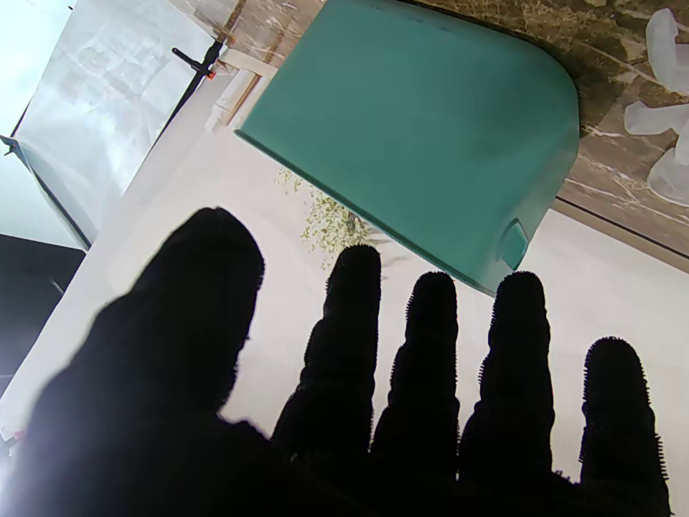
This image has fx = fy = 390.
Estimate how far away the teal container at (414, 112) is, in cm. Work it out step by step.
Actual size ≈ 14.1 cm
Edge pixels: (364, 218), (487, 28)
Size in pixels = √((487 - 364)² + (218 - 28)²) = 226 px
Distance from the camera = focal length × actual size / size in pixels = 390 × 14.1 / 226 = 24.3 cm
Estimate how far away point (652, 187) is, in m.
0.282
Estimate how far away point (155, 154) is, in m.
1.055
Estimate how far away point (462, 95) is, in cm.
24.1
